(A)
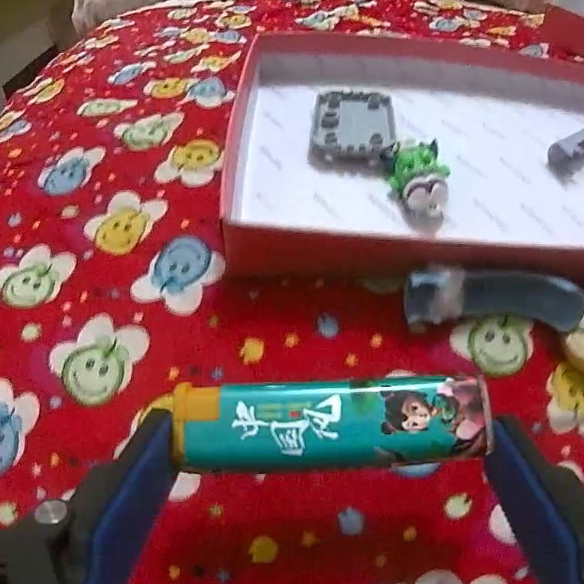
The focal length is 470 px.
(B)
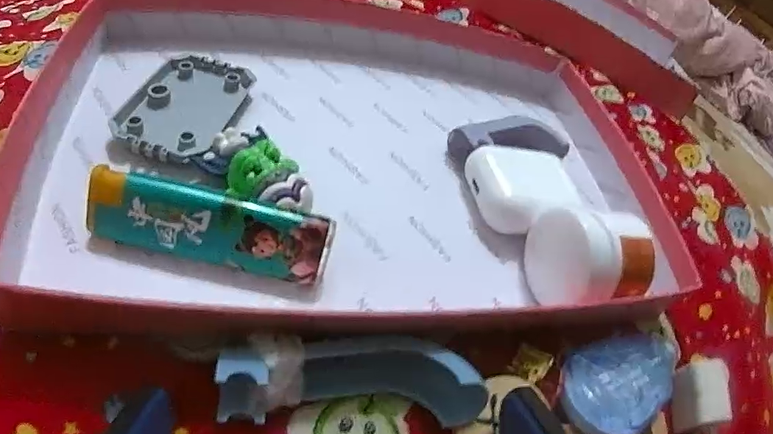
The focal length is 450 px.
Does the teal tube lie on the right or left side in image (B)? Left.
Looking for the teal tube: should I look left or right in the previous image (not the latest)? Right.
